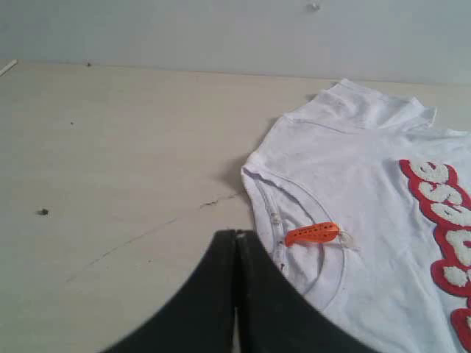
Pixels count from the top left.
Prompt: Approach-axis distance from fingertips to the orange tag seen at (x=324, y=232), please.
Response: It's 18.6 centimetres.

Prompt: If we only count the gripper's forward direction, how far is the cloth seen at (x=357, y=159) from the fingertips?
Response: About 33.7 centimetres.

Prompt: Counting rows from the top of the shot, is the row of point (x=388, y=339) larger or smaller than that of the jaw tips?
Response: The row number is larger for point (x=388, y=339).

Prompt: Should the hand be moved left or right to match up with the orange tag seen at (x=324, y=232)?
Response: Easy: right.

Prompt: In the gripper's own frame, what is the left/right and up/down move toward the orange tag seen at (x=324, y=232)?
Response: The gripper should go 8.1 centimetres to the right and 10.6 centimetres down.

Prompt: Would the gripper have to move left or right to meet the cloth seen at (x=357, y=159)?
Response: Right.

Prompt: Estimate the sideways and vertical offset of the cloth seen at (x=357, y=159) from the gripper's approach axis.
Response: To line the gripper up with the cloth seen at (x=357, y=159) in its own frame, it should move 15.6 centimetres to the right and 9.2 centimetres down.

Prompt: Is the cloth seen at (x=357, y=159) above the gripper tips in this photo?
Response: Yes.

